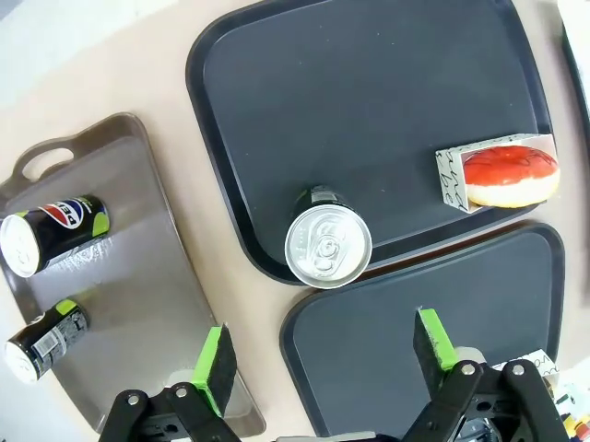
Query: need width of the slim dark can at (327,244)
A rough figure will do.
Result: 5 cm
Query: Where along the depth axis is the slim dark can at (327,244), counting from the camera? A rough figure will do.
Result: 19 cm
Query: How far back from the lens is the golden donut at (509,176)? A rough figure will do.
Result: 21 cm
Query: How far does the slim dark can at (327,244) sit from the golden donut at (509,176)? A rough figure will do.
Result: 15 cm
